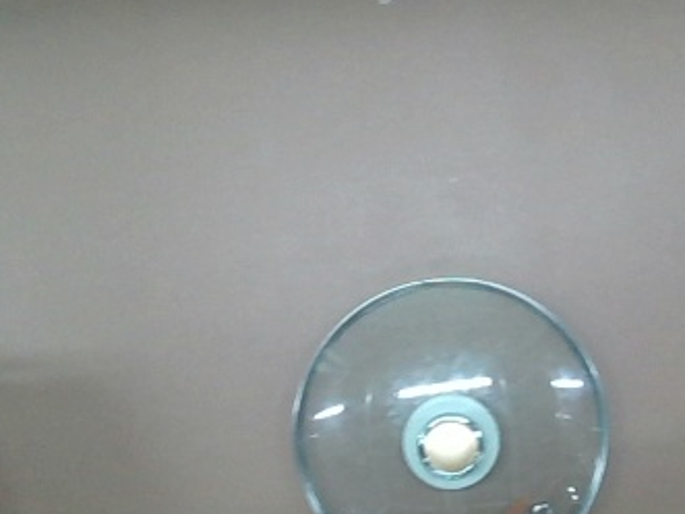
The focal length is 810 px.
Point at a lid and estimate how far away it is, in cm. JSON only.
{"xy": [448, 409], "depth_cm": 60.2}
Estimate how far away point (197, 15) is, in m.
0.609
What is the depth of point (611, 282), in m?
0.609
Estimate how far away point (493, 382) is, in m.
0.613
